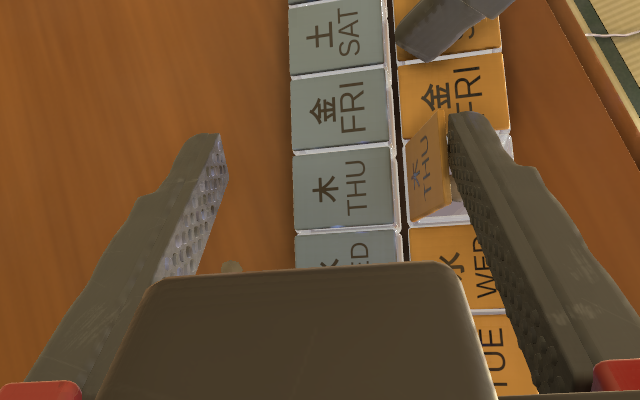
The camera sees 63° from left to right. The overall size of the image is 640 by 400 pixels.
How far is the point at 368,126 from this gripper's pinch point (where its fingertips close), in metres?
0.039

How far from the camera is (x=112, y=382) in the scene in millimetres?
42

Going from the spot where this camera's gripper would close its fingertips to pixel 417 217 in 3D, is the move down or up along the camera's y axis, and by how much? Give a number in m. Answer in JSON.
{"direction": "down", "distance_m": 0.023}

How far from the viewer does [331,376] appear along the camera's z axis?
4.0cm

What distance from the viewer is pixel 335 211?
200 mm

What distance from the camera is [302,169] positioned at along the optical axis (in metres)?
0.206

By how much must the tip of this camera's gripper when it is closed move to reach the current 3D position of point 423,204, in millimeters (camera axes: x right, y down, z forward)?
(30, 19, 9)

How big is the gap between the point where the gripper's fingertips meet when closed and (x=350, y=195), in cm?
3.6

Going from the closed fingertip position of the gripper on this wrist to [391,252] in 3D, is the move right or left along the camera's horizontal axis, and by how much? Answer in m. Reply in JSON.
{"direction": "right", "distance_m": 0.022}

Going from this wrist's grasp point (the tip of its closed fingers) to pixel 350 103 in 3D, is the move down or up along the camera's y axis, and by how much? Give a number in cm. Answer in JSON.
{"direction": "up", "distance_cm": 2.1}

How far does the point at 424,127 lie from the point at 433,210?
0.028m

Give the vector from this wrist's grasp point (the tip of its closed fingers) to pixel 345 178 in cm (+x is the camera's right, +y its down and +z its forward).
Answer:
(0.5, 0.9, 3.4)

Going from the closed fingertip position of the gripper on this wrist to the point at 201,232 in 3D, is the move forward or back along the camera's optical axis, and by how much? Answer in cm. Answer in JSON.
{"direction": "back", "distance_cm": 3.0}

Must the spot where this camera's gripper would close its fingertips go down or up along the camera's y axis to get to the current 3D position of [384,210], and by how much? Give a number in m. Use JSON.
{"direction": "down", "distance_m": 0.021}

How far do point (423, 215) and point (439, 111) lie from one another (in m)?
0.037

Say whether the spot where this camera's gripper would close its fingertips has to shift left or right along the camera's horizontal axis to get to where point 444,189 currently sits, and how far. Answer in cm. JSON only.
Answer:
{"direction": "right", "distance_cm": 3.3}

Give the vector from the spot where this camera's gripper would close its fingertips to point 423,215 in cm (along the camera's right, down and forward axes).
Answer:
(3.1, 2.2, 1.0)

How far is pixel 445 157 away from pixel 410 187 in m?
0.035

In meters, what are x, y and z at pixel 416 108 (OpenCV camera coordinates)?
(0.037, -0.035, 0.199)

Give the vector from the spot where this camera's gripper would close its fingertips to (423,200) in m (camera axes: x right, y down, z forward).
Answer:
(0.030, 0.017, 0.009)
